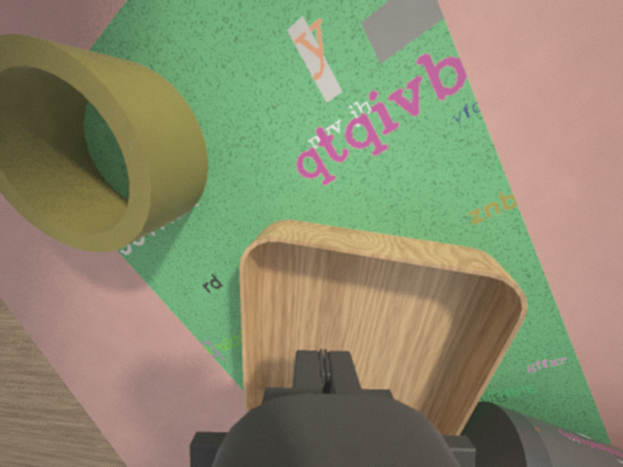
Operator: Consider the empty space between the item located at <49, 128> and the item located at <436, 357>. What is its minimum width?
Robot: 1.8 in
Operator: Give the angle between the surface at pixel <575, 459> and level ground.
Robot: 80 degrees
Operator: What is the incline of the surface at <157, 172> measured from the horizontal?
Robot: 90 degrees
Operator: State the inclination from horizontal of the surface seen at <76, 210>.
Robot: 90 degrees
